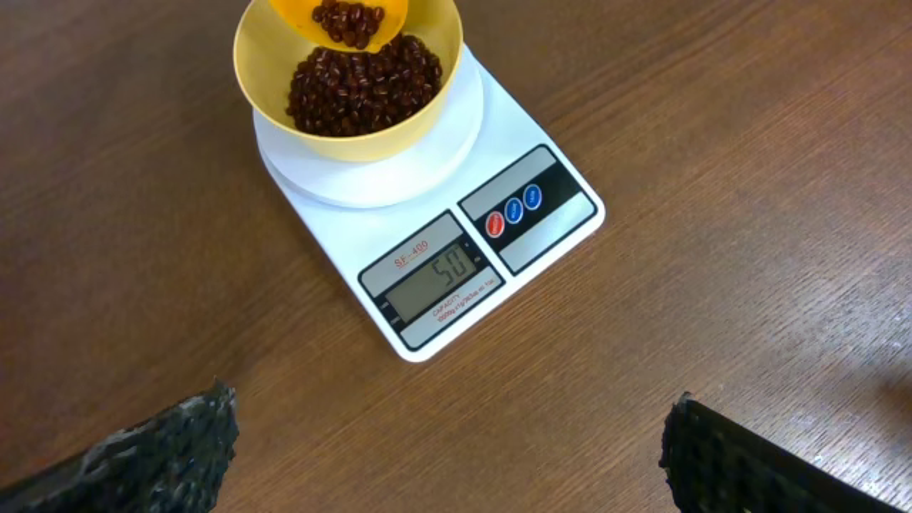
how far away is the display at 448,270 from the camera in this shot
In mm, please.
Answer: 271 millimeters
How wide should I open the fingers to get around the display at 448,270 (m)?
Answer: 0.021 meters
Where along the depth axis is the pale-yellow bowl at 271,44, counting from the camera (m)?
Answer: 0.264 meters
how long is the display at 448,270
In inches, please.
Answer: 2.0 inches
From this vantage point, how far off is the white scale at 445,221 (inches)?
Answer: 10.9 inches
